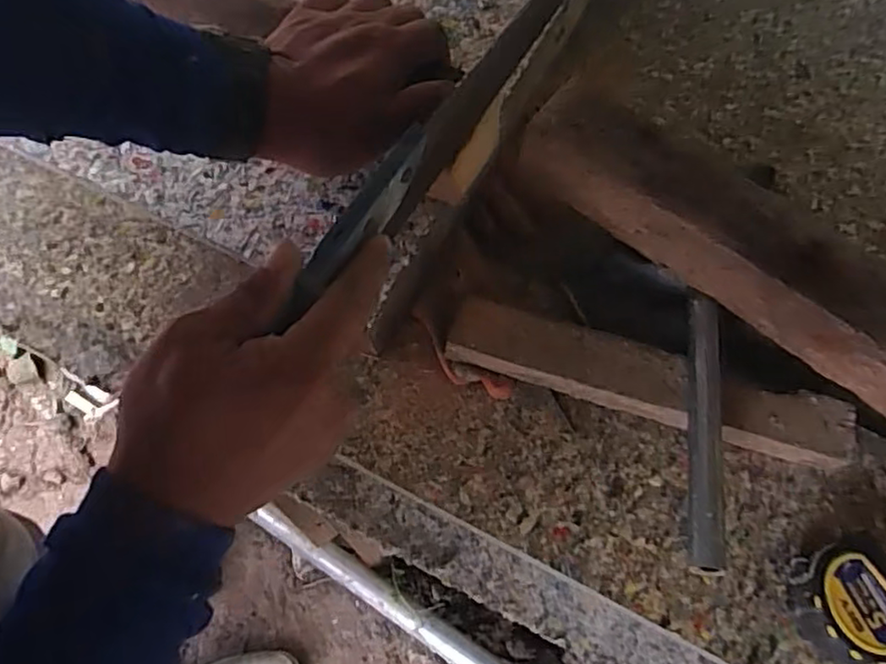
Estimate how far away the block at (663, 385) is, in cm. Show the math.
Endpoints: (451, 326), (856, 444)
Actual size ≈ 29.6 cm
Size in the image = √((856 − 451)² + (444 − 326)²) = 422 px
Focal length ≈ 650 px
Distance from the camera = focal length × actual size / size in the image = 650 × 29.6 / 422 = 45.6 cm
